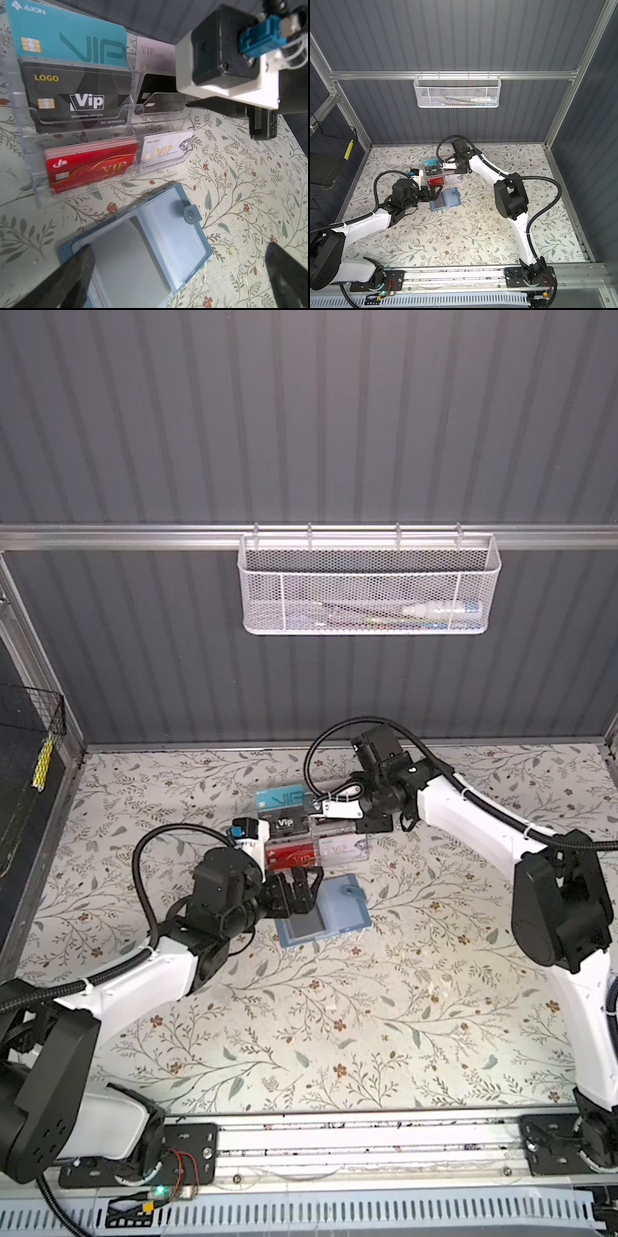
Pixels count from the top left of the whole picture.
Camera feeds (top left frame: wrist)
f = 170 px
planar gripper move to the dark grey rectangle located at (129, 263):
1.9 inches to the left, 3.4 inches down
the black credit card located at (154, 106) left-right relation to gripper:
Left
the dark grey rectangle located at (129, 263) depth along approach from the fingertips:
2.0 inches
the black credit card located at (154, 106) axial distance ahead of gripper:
6.5 inches
